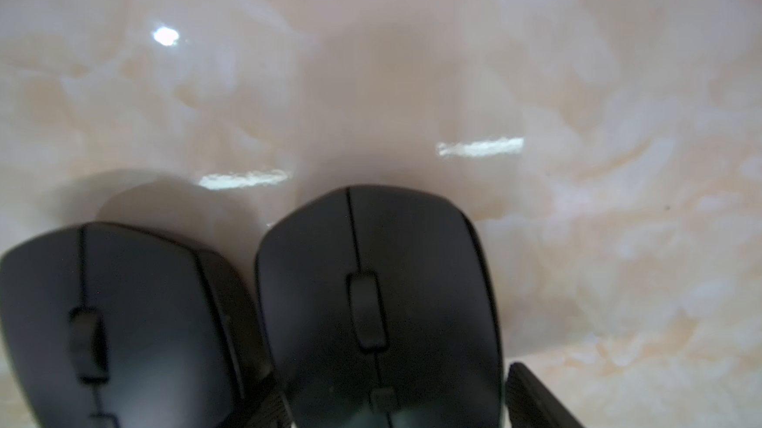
Question: left/right + up/down from the gripper's centerline to the black mice at pixel [377, 306]
A) left: 1cm and down: 4cm B) left: 1cm and up: 4cm
Answer: B

